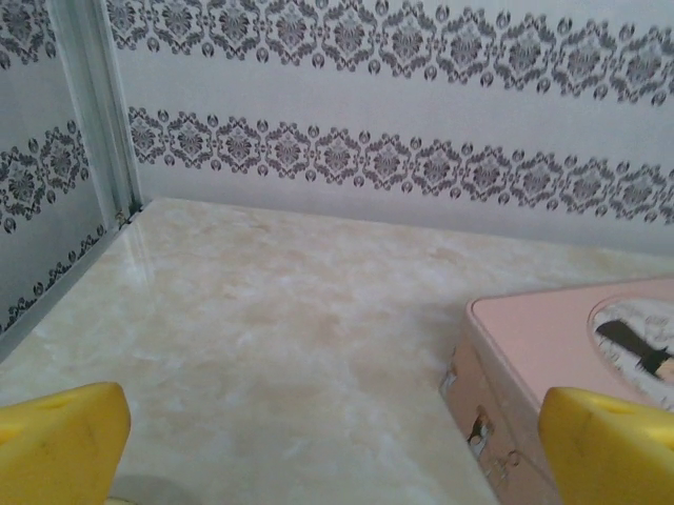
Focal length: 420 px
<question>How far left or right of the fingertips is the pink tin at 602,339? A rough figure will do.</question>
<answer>right 7 in</answer>
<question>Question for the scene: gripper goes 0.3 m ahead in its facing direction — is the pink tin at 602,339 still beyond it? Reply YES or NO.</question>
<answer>NO</answer>
